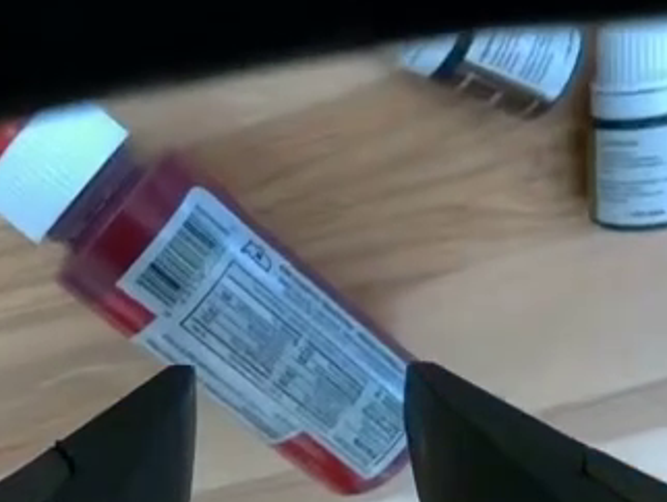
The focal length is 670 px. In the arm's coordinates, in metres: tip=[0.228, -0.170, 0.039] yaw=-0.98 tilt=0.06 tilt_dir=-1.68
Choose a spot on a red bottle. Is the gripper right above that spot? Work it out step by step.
Red bottle: pixel (187, 276)
Spot straight below the gripper: (292, 337)
Error right in the picture ≈ -0.019 m
Error up in the picture ≈ 0.013 m
Picture right, in the arm's axes = (cos(yaw), sin(yaw)) = (cos(-0.98), sin(-0.98)) = (0.557, -0.830)
Picture up, in the arm's axes = (-sin(yaw), cos(yaw)) = (0.830, 0.557)
Move = error right × picture right + error up × picture up = -0.019 × (0.557, -0.830) + 0.013 × (0.830, 0.557) = (0.000, 0.023) m
Goal = tip + move = (0.228, -0.170) + (0.000, 0.023) = (0.228, -0.147) m
Distance to move = √(0.000² + 0.023²) = 0.023 m
Lined up (within 0.02 m)? 0.023 ≥ 0.02, so no
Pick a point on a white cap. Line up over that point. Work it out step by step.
White cap: pixel (71, 137)
Spot straight below the gripper: (292, 337)
Error right in the picture ≈ -0.039 m
Error up in the picture ≈ 0.037 m
Picture right, in the arm's axes = (cos(yaw), sin(yaw)) = (cos(-0.98), sin(-0.98)) = (0.557, -0.830)
Picture up, in the arm's axes = (-sin(yaw), cos(yaw)) = (0.830, 0.557)
Move = error right × picture right + error up × picture up = -0.039 × (0.557, -0.830) + 0.037 × (0.830, 0.557) = (0.009, 0.053) m
Goal = tip + move = (0.228, -0.170) + (0.009, 0.053) = (0.237, -0.117) m
Distance to move = √(0.009² + 0.053²) = 0.054 m
Lined up already (within 0.02 m)? 0.054 ≥ 0.02, so no
